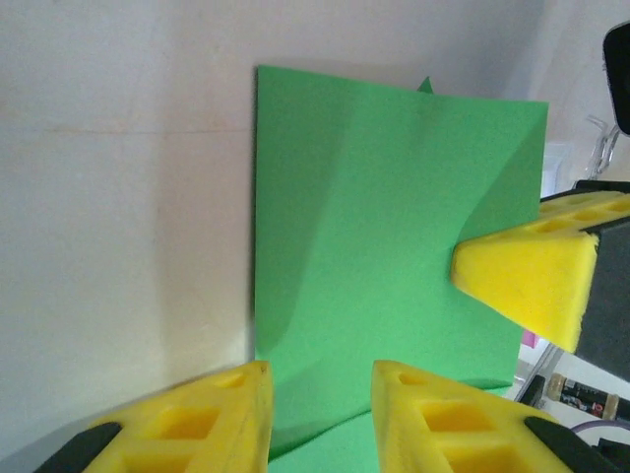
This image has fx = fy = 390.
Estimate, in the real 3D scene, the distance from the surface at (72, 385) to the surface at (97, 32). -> 0.060 m.
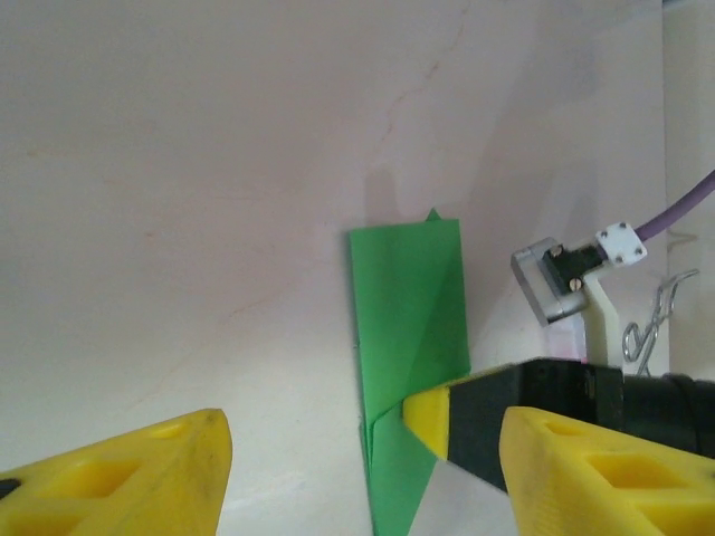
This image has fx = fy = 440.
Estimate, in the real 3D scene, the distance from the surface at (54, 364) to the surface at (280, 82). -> 0.144 m.
